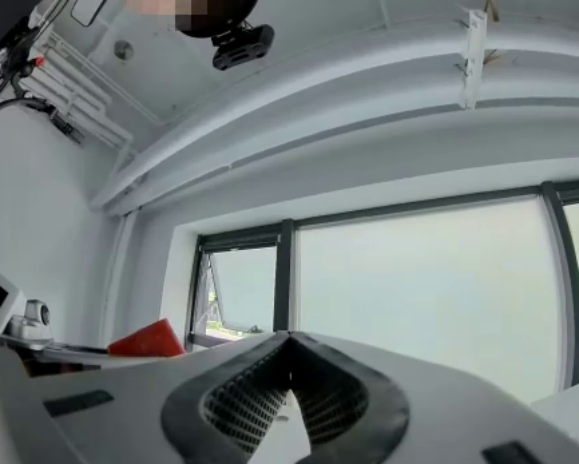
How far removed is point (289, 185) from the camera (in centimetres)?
106.9

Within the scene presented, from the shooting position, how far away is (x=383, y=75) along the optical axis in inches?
24.05

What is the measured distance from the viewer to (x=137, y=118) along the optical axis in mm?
1850

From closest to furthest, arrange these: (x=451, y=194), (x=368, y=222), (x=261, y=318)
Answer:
(x=451, y=194) → (x=368, y=222) → (x=261, y=318)

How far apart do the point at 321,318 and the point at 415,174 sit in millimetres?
902

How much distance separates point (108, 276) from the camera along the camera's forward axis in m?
1.475

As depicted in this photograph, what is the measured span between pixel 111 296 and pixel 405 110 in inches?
95.10

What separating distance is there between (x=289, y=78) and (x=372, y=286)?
3.433 ft

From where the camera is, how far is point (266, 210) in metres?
1.173

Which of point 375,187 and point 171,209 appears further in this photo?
point 171,209

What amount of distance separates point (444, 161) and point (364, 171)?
0.365 m

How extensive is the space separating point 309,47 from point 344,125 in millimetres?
1185

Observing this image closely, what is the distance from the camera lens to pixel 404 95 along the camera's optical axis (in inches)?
24.02

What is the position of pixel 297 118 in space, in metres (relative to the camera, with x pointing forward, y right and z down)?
(0.776, 0.033, -0.473)

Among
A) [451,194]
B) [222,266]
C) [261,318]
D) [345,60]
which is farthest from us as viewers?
[222,266]

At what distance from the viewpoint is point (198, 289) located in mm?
1547

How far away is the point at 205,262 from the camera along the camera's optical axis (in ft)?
5.396

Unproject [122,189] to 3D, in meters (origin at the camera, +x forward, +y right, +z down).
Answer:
(1.286, -1.291, -0.331)

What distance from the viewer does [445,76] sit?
20.35 inches

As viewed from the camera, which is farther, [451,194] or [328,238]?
[328,238]

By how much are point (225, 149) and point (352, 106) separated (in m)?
0.622

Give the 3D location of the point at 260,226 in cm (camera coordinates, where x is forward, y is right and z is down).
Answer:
(143.1, -21.0, -3.8)

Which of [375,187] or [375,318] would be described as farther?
[375,318]
